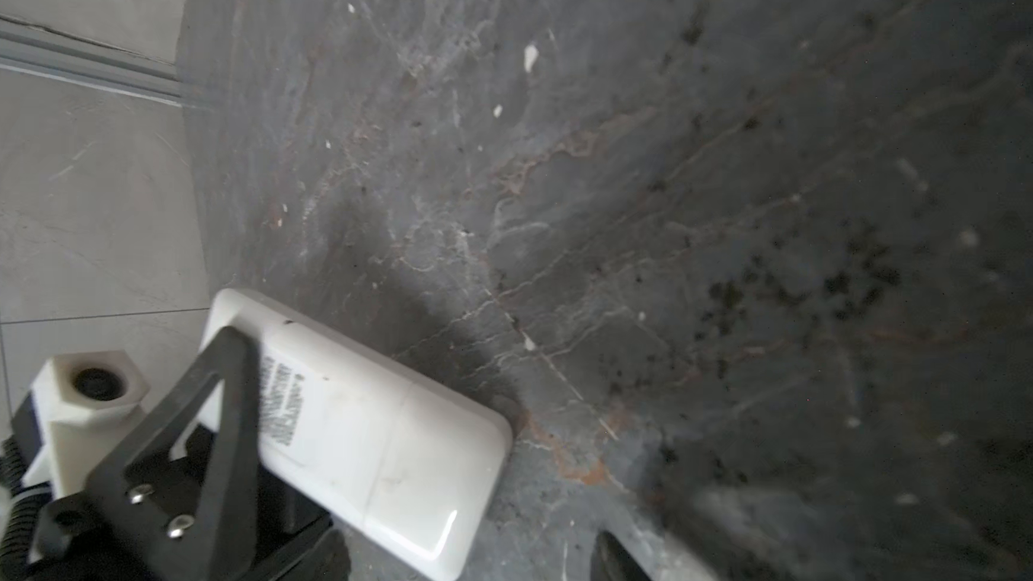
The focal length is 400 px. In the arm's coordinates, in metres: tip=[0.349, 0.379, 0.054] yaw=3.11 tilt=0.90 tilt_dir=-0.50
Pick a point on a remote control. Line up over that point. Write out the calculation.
Remote control: pixel (380, 439)
Going straight down, the gripper lands at: (563, 489)
Offset right in the image ≈ -0.047 m
Offset up in the image ≈ 0.011 m
Image right, in the arm's axes = (cos(yaw), sin(yaw)) = (cos(3.11), sin(3.11)) = (-1.000, 0.032)
Image up, in the arm's axes = (-sin(yaw), cos(yaw)) = (-0.032, -1.000)
Move = offset right · image right + offset up · image up = -0.047 · (-1.000, 0.032) + 0.011 · (-0.032, -1.000) = (0.047, -0.013) m
New position = tip + move = (0.349, 0.379) + (0.047, -0.013) = (0.396, 0.366) m
Distance to move = √(0.047² + (-0.013)²) = 0.049 m
Lined up to begin with (within 0.02 m)? 0.049 ≥ 0.02, so no
